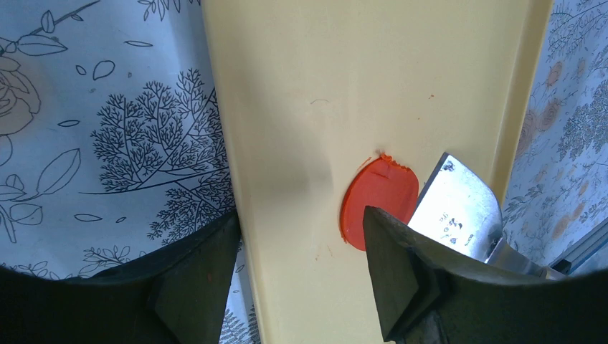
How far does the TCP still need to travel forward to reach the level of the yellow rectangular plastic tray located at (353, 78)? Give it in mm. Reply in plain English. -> The yellow rectangular plastic tray located at (353, 78) is 55 mm ahead.
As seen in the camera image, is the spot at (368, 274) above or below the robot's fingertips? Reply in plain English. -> In the camera image, the spot at (368, 274) is below the robot's fingertips.
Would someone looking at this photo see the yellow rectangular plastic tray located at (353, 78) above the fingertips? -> Yes.
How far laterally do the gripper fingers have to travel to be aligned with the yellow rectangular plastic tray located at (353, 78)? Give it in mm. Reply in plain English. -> Roughly 26 mm right for the yellow rectangular plastic tray located at (353, 78).
